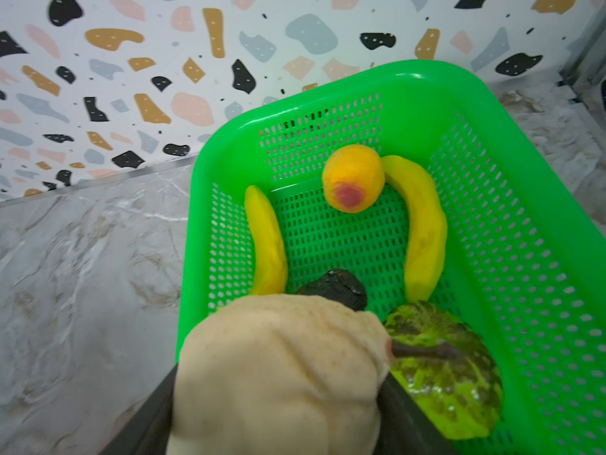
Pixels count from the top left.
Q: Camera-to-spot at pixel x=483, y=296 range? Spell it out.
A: nine inches
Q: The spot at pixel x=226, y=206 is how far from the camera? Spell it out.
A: ten inches
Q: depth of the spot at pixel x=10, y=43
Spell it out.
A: ten inches
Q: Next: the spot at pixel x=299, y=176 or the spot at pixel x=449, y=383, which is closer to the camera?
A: the spot at pixel x=449, y=383
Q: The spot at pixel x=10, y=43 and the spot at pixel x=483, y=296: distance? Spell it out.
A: twenty-two inches
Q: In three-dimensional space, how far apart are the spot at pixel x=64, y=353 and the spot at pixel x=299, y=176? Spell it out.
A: fourteen inches
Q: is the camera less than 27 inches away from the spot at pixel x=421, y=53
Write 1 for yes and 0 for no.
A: 1
